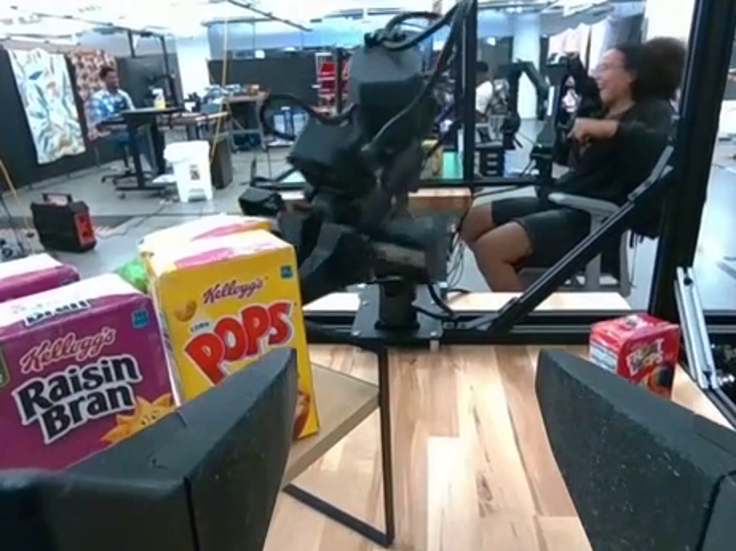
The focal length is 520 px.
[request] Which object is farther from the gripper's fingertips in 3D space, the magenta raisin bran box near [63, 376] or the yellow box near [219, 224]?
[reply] yellow box
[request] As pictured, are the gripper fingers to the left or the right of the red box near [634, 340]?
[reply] left
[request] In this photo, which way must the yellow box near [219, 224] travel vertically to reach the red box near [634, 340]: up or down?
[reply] down
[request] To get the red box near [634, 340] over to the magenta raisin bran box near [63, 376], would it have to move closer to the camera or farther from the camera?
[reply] closer
